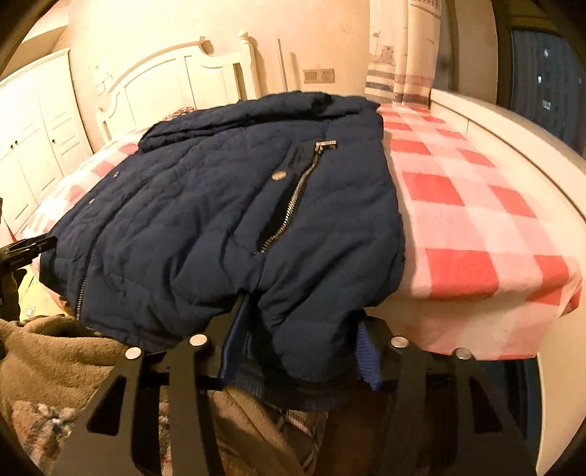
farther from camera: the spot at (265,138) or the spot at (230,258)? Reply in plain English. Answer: Between the spot at (265,138) and the spot at (230,258), the object deeper in the scene is the spot at (265,138).
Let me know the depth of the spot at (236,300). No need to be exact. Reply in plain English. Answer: The camera sees the spot at (236,300) at a depth of 11 cm.
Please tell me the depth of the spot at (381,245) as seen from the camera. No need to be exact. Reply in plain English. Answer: The spot at (381,245) is at a depth of 11 cm.
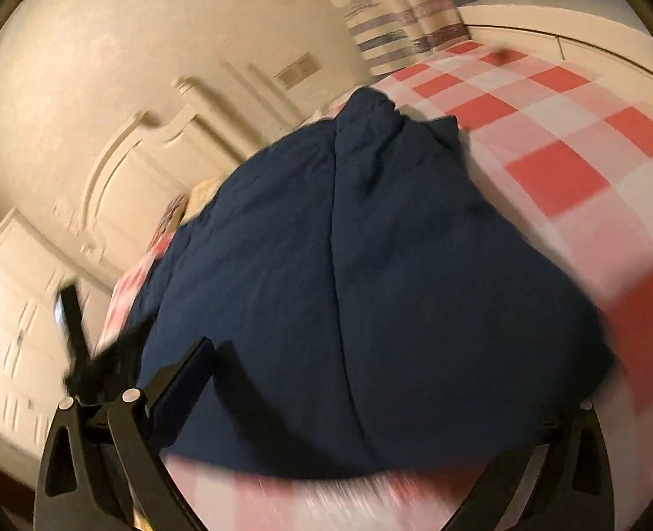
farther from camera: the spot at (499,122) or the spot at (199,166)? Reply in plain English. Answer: Between the spot at (499,122) and the spot at (199,166), the object deeper in the scene is the spot at (199,166).
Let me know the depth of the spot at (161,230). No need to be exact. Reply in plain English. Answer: The camera sees the spot at (161,230) at a depth of 99 cm.
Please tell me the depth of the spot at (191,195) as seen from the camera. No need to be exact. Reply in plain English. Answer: The spot at (191,195) is at a depth of 112 cm.
